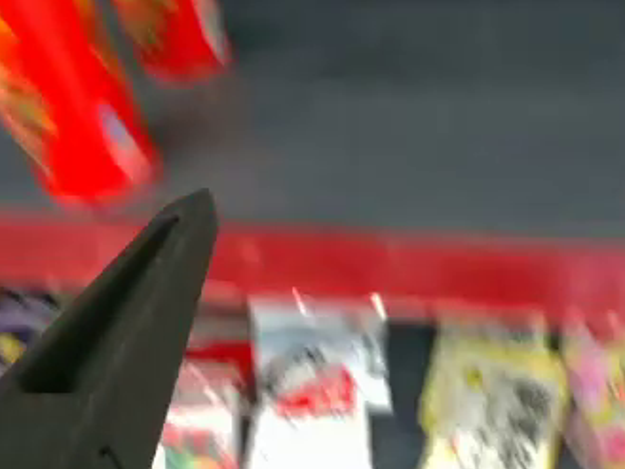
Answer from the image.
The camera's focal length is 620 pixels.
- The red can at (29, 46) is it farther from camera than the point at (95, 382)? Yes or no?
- yes
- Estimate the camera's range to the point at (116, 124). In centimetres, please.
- 34.9 centimetres
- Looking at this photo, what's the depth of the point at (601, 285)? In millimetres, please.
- 293 millimetres
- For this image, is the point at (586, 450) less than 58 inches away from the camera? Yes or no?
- yes
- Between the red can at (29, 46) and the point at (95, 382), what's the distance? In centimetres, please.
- 25.7 centimetres
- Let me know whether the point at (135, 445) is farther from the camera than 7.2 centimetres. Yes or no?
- yes
